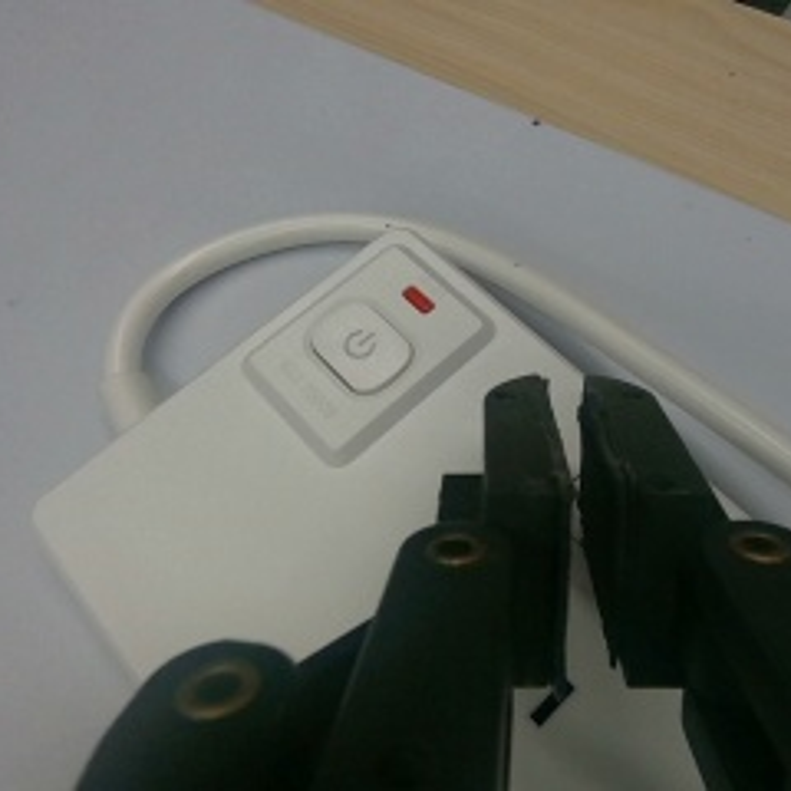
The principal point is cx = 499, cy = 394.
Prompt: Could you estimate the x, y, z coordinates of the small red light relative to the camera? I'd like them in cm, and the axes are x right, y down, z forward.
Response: (-1.5, -1.8, 13.2)

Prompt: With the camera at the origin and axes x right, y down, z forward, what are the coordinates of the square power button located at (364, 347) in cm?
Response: (-2.4, -0.8, 12.7)

